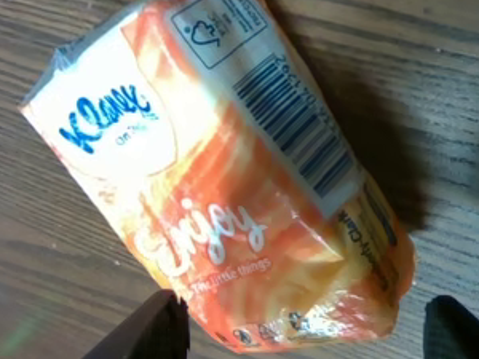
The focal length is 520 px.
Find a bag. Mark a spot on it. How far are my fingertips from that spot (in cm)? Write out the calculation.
Where the fingertips would meet: pixel (316, 320), depth ≈ 9.5 cm
Bag: pixel (174, 109), depth ≈ 9.1 cm
Forward = object depth - fingertip depth = 9.1 - 9.5 = -0.4 cm
Right of the fingertips ≈ -2.5 cm
Down from the fingertips ≈ -3.9 cm
Total distance = √(forward² + right² + down²) = √((-0.4)² + (-2.5)² + (-3.9)²) = 4.6 cm
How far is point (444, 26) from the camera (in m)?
0.089
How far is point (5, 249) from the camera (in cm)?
21.8
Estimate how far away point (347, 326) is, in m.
0.100
